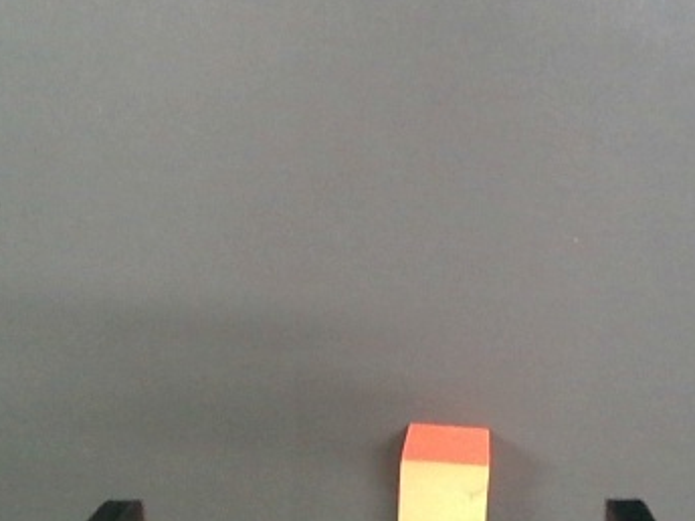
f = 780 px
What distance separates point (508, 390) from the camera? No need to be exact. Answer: about 568 millimetres
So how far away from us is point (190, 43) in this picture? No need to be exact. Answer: about 557 millimetres
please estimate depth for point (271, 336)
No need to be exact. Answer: about 592 millimetres
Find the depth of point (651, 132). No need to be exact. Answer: about 515 millimetres
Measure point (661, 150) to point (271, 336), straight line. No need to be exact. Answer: about 309 millimetres
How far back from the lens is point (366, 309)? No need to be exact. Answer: about 575 millimetres
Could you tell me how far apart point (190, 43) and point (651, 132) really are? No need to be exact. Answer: about 325 millimetres
